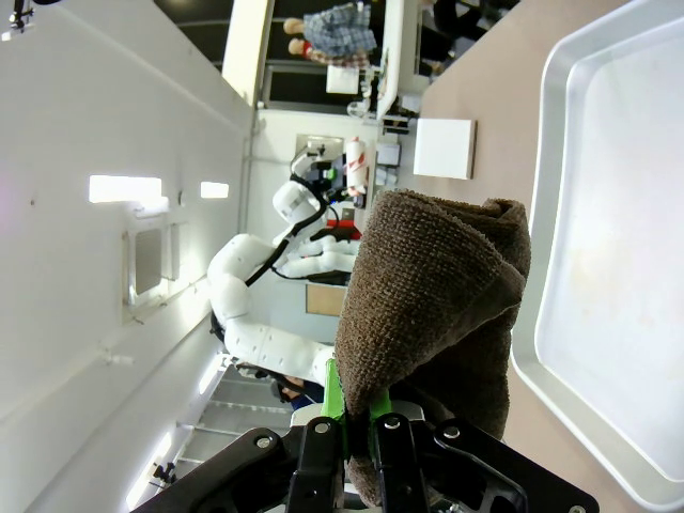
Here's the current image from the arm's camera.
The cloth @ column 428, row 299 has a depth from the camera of 4.8 in.
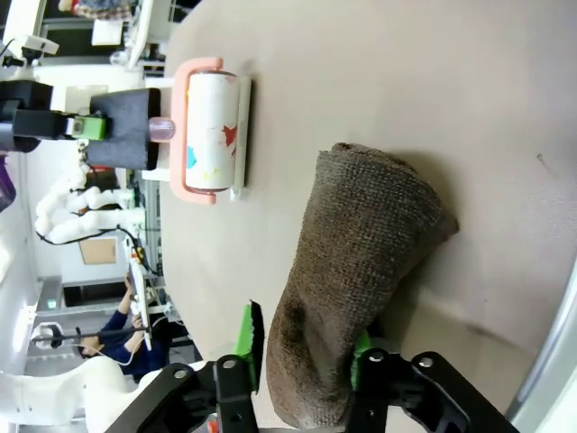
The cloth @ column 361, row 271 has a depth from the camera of 4.8 in.
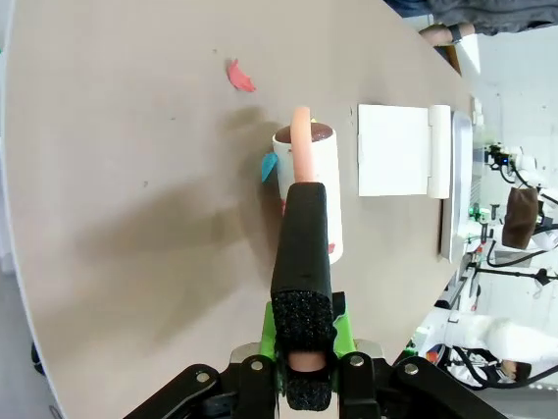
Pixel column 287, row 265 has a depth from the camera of 4.9 in.
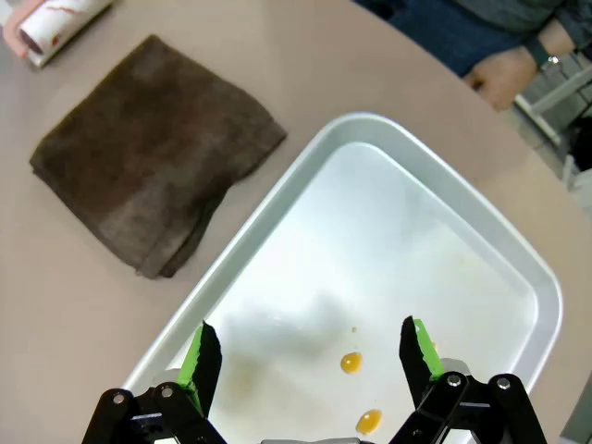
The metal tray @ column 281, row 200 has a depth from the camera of 9.5 in.
